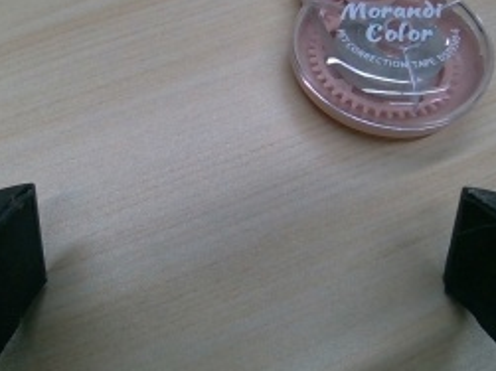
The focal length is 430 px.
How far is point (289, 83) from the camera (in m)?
0.124
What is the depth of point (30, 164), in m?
0.113
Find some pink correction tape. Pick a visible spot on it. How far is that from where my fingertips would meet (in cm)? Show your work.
Where the fingertips would meet: at (242, 210), depth ≈ 11.4 cm
Pink correction tape: at (392, 64), depth ≈ 10.8 cm
Ahead = object depth − fingertip depth = 10.8 − 11.4 = -0.6 cm
Right of the fingertips ≈ 3.7 cm
Down from the fingertips ≈ -3.7 cm
Total distance = √(ahead² + right² + down²) = √((-0.6)² + 3.7² + (-3.7)²) = 5.3 cm
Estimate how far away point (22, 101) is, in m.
0.122
